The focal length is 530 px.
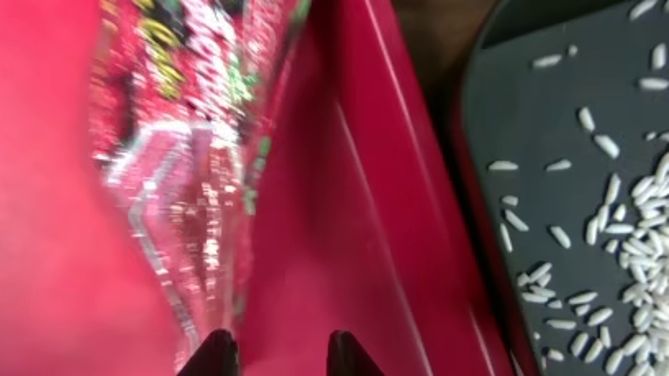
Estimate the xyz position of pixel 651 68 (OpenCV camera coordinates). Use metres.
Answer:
(0.074, -0.028, 0.131)

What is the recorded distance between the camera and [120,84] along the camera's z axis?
0.351ft

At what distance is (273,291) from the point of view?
0.129m

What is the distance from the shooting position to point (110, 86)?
4.23 inches

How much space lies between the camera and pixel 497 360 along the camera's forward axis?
0.117 metres

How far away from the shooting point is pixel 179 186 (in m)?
0.110

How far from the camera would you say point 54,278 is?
0.408 ft

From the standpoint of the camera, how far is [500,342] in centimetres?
11.8

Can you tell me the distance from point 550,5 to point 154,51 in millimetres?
86

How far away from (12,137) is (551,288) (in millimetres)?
135

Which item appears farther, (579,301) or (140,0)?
(579,301)

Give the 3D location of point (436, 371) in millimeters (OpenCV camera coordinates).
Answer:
(24, 44, 132)

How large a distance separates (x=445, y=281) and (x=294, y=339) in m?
0.039

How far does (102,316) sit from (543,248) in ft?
0.353

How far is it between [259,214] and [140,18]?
5.2 centimetres

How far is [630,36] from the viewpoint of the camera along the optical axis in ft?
0.425

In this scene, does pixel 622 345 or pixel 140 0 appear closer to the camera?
pixel 140 0

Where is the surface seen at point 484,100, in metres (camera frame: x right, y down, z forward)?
(0.035, -0.021, 0.129)

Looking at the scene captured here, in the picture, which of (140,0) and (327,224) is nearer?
(140,0)

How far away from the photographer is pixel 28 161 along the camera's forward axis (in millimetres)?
121
